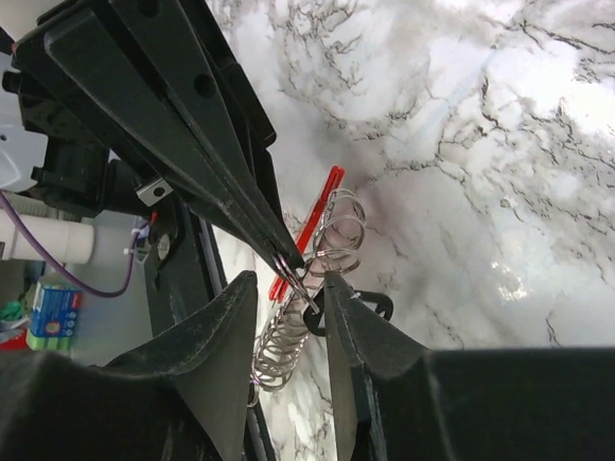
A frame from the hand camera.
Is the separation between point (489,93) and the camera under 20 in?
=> yes
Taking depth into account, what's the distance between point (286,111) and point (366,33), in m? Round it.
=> roughly 0.09 m
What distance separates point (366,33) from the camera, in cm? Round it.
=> roughly 27 cm
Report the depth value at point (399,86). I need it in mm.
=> roughly 239 mm
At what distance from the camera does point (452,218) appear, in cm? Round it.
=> roughly 20 cm
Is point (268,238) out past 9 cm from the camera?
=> yes
